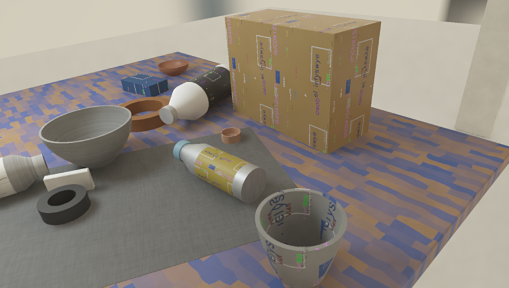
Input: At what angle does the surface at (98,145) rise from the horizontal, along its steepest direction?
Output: Approximately 74°
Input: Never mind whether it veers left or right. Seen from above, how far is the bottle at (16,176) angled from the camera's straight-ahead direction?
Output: Approximately 58°
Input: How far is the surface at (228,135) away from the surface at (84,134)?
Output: Approximately 22.9 cm
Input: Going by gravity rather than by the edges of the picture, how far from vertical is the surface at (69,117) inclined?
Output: Approximately 10°
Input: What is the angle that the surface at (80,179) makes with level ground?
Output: Approximately 90°
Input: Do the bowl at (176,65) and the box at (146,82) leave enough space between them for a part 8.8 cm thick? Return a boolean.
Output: False
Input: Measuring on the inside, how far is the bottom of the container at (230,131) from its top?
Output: Approximately 1.0 cm
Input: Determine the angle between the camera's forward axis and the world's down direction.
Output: Approximately 61°
